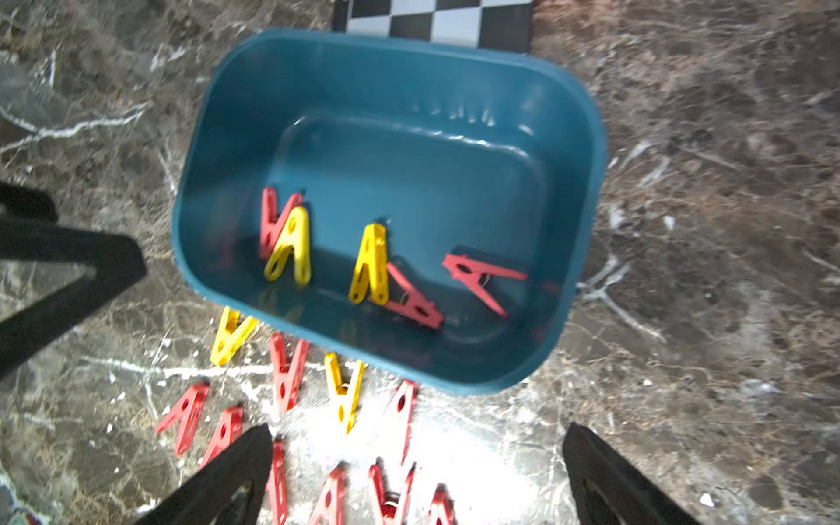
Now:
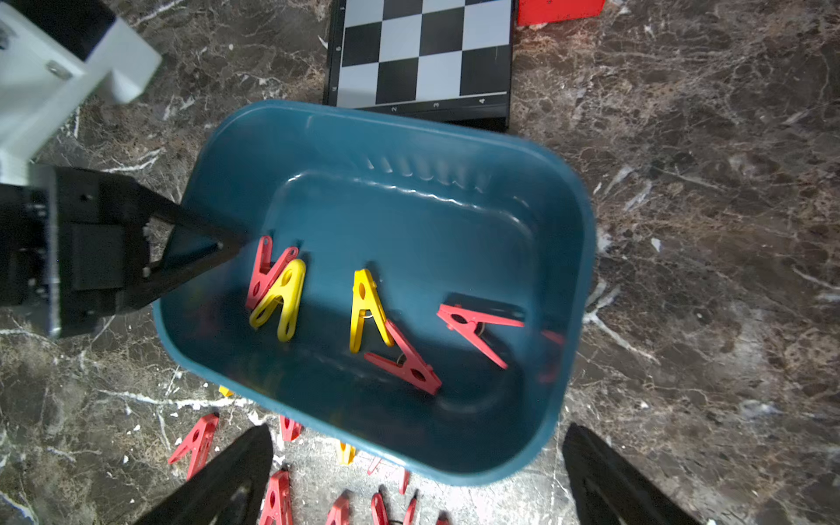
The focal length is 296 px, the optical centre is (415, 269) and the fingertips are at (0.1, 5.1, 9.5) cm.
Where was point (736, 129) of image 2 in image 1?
[757, 107]
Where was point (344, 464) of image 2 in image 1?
[341, 436]
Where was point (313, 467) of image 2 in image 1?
[309, 439]
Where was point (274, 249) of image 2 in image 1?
[279, 201]
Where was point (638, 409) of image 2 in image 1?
[641, 386]
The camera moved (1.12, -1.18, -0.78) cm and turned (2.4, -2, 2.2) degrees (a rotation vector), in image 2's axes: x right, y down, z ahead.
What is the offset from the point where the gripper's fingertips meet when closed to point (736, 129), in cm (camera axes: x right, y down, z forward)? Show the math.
Match in image 1: (757, 107)
Lens distortion: small
With the camera's turn undone = (757, 107) rotated by (-2.4, 2, -2.2) degrees = (767, 103)
Shift in x = 767 - 736 = 31 px
Pixels from centre = 767 - 415 = 352 px
Depth = (focal length × move right - pixels from centre × move ahead) / shift = (296 × 1.12 - 352 × (-0.78)) / 31 = (331.52 - (-274.56)) / 31 = 606.08 / 31 = 19.6 cm
Right of the camera ≈ 21.4 cm
Down from the camera ≈ -8.7 cm
From the fingertips = (right, down, depth) - fingertips = (21.4, -8.7, 19.6) - (0.1, 5.1, 9.5) = (21.3, -13.8, 10.1) cm
Would the fingertips close on that exact spot? no
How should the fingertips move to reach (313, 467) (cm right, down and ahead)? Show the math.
Match in image 1: (309, 439)
Lens distortion: small, but non-square pixels can throw off triangulation
Depth ≈ 23.9 cm
Right of the camera ≈ -8.2 cm
Down from the camera ≈ 15.0 cm
From the fingertips = (right, down, depth) - fingertips = (-8.2, 15.0, 23.9) - (0.1, 5.1, 9.5) = (-8.3, 9.9, 14.4) cm
Would the fingertips close on that exact spot? no
